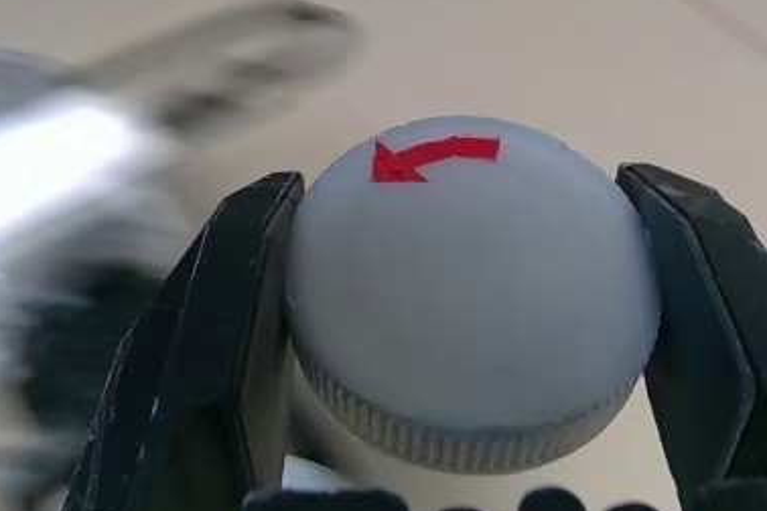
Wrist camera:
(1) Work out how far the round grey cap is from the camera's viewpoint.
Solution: Approximately 10.6 centimeters.
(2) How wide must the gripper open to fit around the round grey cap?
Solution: Approximately 4.8 centimeters.
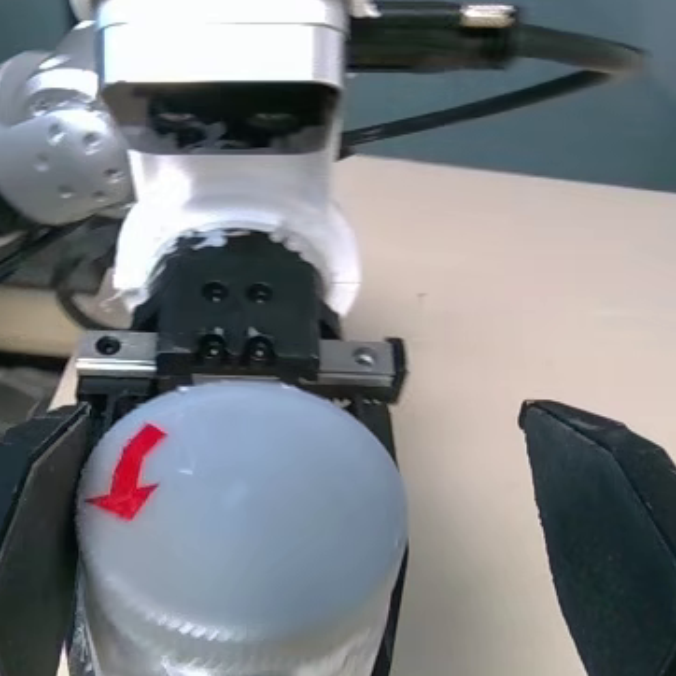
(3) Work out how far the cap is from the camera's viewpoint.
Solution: Approximately 11.1 centimeters.
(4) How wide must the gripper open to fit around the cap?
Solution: Approximately 4.9 centimeters.
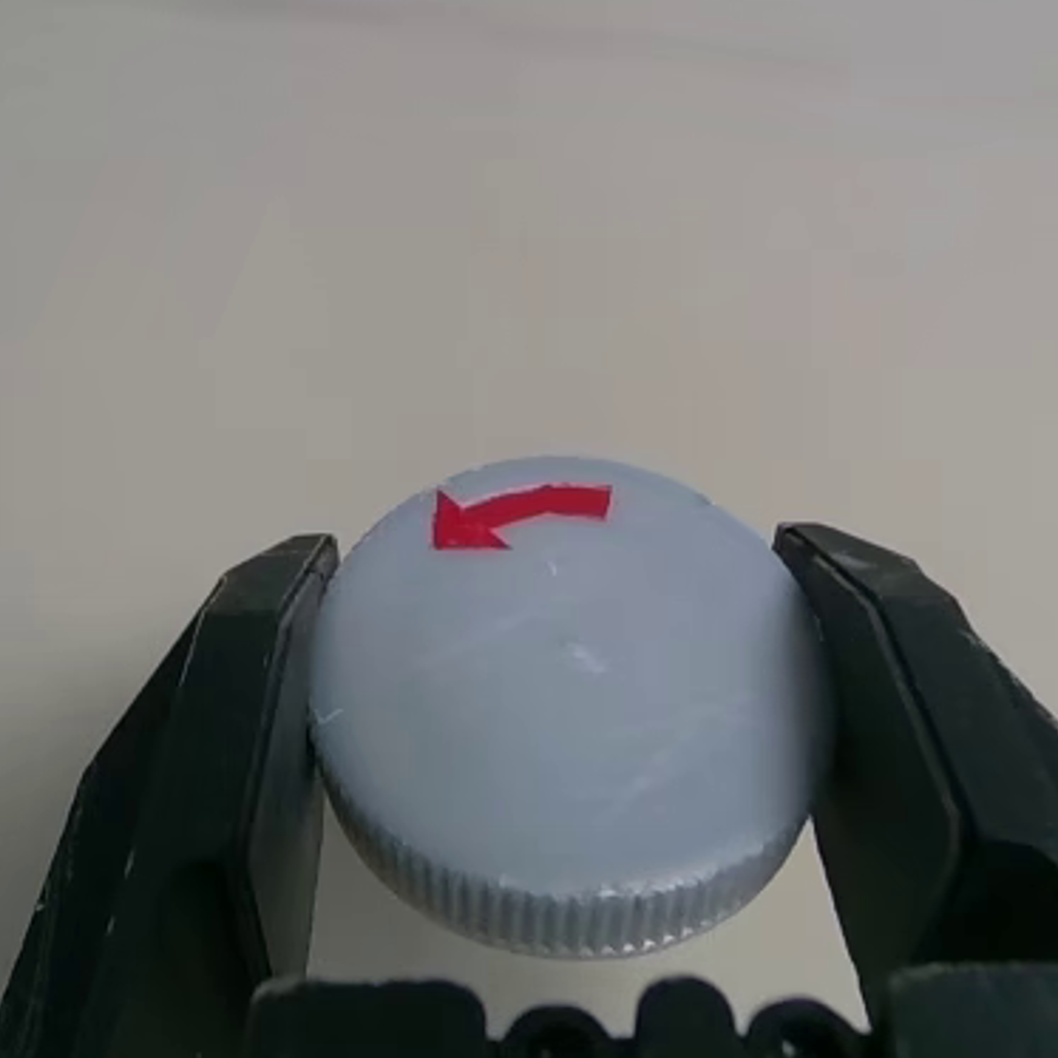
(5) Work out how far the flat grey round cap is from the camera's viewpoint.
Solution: Approximately 10.3 centimeters.
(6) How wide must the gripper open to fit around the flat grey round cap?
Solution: Approximately 4.7 centimeters.
